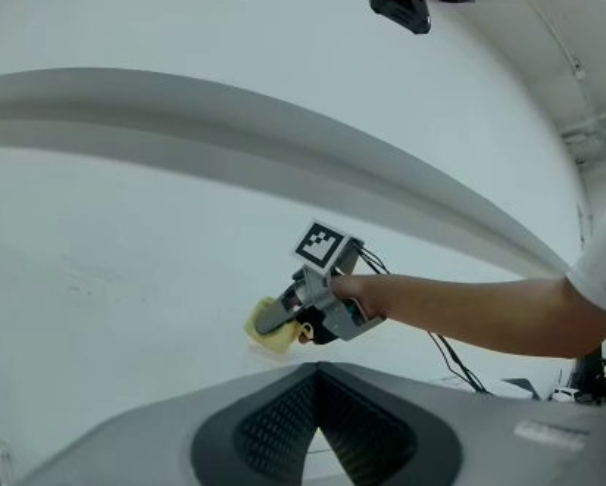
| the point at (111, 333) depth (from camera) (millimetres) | 407 |
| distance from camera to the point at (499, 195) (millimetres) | 674 |
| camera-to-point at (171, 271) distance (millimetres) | 476 |
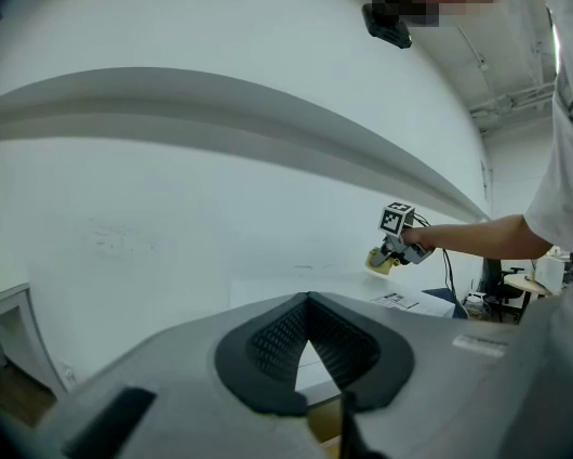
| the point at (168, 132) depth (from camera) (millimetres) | 415 |
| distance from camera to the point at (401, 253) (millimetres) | 368 |
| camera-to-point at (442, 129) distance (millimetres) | 685 |
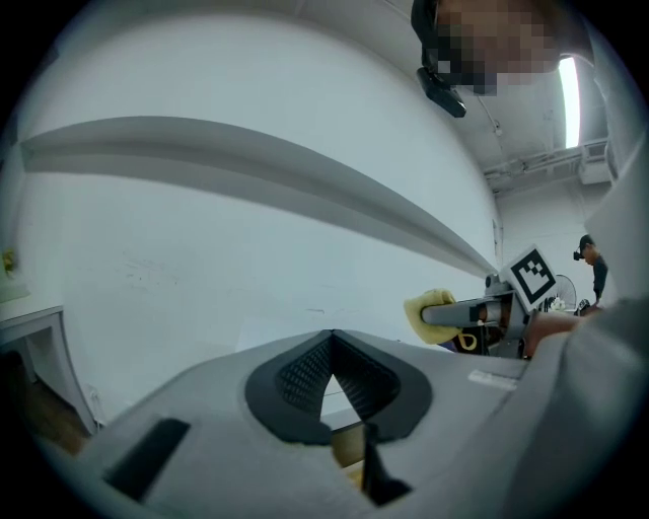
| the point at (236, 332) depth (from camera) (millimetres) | 447 |
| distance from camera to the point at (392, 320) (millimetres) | 752 |
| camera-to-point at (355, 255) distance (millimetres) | 660 |
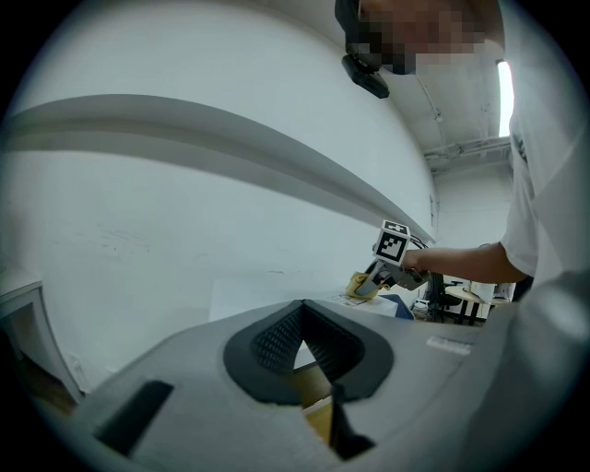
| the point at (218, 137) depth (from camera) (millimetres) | 451 |
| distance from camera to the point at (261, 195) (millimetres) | 561 |
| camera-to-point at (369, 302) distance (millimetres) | 306 |
